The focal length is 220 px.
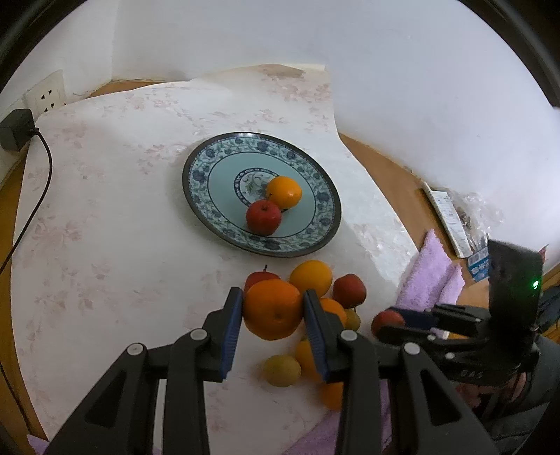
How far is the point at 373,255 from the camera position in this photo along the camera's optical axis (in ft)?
0.83

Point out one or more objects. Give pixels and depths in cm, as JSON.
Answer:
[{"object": "white flowered tablecloth", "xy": [105, 210], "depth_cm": 16.2}, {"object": "plate", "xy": [326, 224], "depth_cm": 22.9}]

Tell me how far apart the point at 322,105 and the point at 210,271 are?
1.218 feet

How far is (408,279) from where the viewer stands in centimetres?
25.2

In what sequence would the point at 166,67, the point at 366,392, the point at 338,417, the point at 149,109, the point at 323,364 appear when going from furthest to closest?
the point at 166,67, the point at 149,109, the point at 338,417, the point at 323,364, the point at 366,392

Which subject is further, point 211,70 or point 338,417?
point 211,70

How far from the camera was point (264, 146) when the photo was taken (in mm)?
267

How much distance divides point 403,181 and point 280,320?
0.46 meters

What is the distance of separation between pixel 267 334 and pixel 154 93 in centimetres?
35.7

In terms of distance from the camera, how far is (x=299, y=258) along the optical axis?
0.694ft

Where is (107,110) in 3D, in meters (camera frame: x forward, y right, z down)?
(0.196, -0.231, -0.182)

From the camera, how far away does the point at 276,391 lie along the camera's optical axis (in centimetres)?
14.1

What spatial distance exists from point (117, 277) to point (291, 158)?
243mm

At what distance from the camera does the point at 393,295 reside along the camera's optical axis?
0.23 metres

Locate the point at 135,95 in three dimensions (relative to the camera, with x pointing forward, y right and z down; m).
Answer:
(0.224, -0.206, -0.218)

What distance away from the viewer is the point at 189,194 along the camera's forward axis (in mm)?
182

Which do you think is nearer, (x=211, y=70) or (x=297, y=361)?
(x=297, y=361)

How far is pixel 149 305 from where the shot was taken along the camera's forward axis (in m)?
0.14
